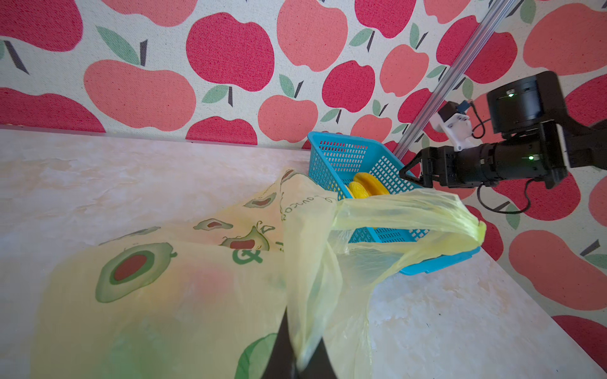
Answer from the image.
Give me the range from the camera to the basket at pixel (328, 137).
0.529 m
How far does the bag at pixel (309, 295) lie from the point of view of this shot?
0.087 m
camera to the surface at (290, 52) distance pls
0.501 m
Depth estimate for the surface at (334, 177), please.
0.407 m
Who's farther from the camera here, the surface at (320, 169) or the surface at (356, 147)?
the surface at (356, 147)
